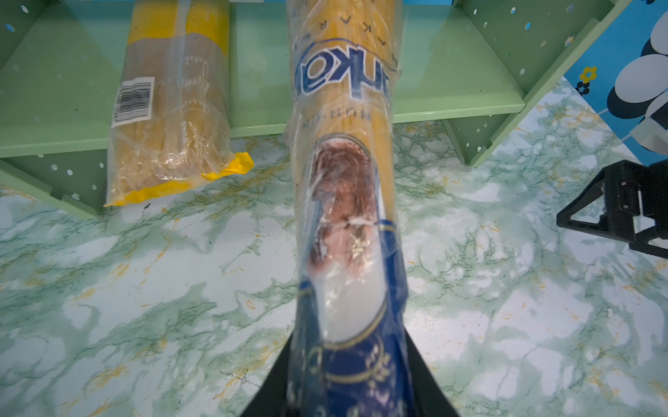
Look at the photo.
If this photo were printed on thin paper and viewed from the printed side, on which side would the yellow bag @ 168,149 be: right or left?
Answer:
Left
Swinging the camera right or left would put the yellow bag @ 168,149 farther from the centre of view. Which is it?
Answer:
Right
